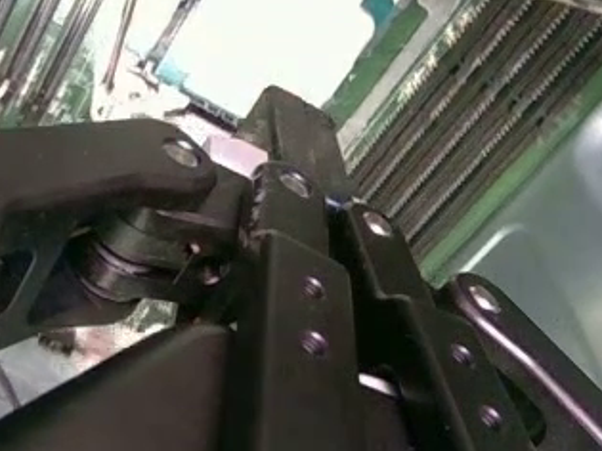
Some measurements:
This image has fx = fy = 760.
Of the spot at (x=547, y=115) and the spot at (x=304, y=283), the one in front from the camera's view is the spot at (x=304, y=283).
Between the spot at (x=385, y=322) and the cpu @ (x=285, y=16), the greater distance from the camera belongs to the cpu @ (x=285, y=16).
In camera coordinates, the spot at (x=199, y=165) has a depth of 11 centimetres.
